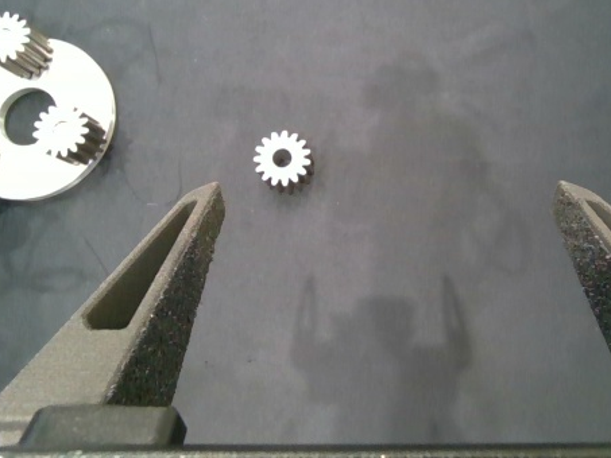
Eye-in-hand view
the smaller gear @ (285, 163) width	3.8 cm
